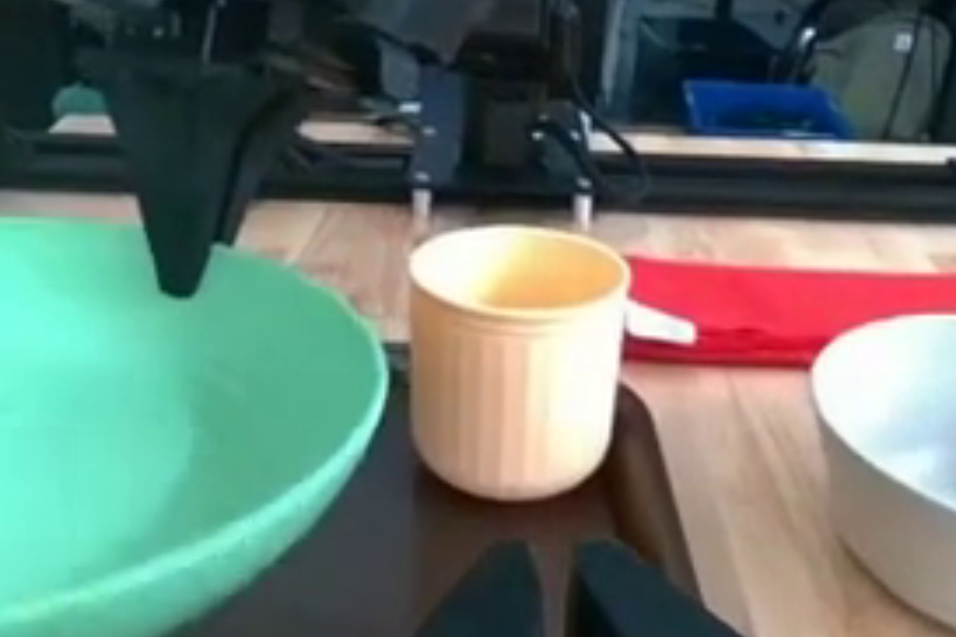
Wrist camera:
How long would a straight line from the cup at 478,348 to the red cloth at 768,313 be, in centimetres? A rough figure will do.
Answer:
The distance is about 26cm.
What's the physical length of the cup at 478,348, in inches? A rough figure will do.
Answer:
Roughly 4in.
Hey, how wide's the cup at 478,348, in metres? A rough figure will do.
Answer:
About 0.08m across.
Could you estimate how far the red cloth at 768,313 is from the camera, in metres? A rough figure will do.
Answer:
It's about 0.62m away.
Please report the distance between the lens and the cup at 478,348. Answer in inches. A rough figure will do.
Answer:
That's 16in.
